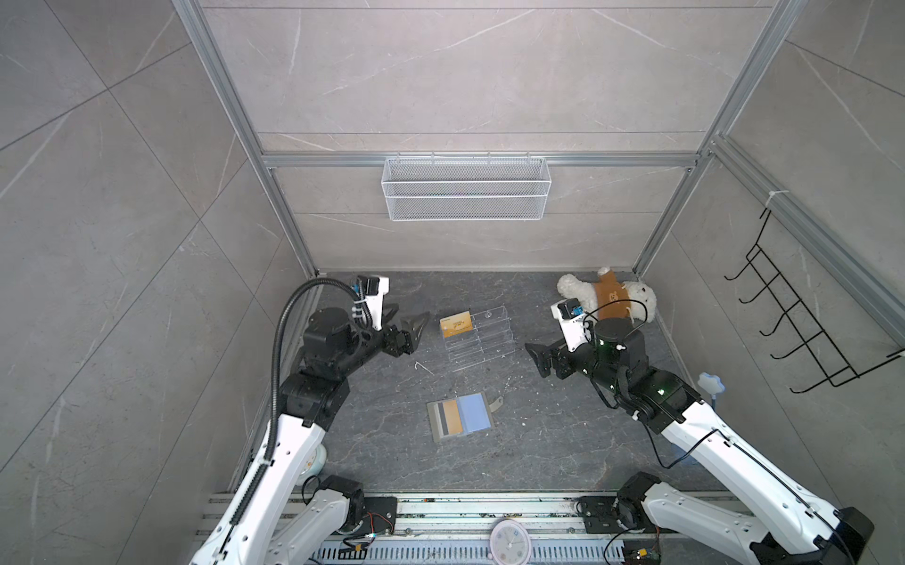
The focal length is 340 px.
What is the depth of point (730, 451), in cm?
44.4
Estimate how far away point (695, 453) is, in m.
0.476
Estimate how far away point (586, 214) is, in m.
1.081
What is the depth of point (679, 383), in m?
0.510
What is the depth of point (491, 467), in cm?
81.9
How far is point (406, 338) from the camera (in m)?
0.596
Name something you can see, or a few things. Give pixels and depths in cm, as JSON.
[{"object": "white wire mesh basket", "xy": [426, 193], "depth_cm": 90.0}, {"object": "round white clock", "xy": [510, 540], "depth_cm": 70.2}]
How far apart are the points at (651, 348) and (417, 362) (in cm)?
69.9
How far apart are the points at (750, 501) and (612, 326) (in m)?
0.269
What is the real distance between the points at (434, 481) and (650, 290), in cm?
84.8
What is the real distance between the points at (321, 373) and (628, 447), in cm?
74.9
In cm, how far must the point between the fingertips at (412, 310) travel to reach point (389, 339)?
10.7
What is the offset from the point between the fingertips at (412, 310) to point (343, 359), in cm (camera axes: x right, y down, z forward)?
-8.9, 7.3, -14.3
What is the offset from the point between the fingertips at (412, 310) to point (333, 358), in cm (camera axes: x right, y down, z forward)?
-9.3, 6.7, -17.6
